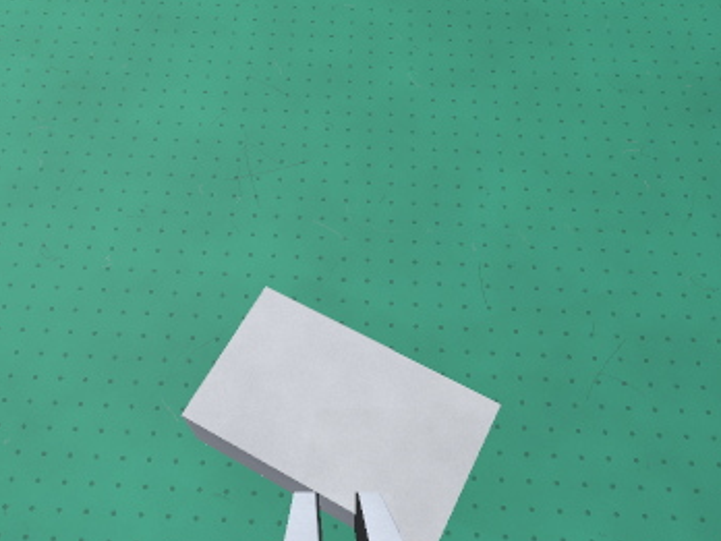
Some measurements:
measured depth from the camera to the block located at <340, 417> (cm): 18.4
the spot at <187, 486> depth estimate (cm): 19.8
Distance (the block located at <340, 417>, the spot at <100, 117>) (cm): 19.0
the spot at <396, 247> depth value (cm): 25.6
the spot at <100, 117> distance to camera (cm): 27.8
